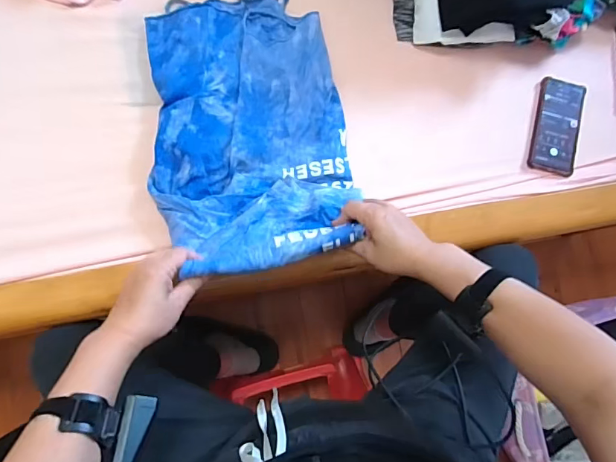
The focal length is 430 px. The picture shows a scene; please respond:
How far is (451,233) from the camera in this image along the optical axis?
2.175 ft

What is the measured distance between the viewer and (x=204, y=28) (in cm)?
68.7

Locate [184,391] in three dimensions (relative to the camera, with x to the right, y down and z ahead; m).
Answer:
(-0.194, 0.253, 0.672)

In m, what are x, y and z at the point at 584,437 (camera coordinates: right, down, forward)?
(0.236, 0.177, 0.351)

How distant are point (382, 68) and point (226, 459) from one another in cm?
62.4

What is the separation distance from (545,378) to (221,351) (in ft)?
2.31

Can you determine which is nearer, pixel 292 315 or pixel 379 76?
pixel 379 76

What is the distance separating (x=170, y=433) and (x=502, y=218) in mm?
597

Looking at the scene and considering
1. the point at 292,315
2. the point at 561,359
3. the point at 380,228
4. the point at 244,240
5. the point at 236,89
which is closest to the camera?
the point at 561,359

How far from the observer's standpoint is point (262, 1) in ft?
2.35

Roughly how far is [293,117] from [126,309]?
0.37 meters

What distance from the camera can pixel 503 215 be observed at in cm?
69.2

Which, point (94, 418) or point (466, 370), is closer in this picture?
point (94, 418)

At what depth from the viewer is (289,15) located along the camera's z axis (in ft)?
2.37

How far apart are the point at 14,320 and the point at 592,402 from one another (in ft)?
2.30

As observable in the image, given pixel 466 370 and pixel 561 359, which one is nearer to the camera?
pixel 561 359

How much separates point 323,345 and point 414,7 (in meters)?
0.79

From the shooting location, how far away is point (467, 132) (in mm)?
718

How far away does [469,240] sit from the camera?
67.6cm

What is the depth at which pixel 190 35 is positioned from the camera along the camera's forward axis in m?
0.69

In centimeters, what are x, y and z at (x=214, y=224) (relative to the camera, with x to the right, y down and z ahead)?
(-13.6, -0.9, 63.4)

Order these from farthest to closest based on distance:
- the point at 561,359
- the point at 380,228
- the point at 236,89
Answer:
the point at 236,89
the point at 380,228
the point at 561,359

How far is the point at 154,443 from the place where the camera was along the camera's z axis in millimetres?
554
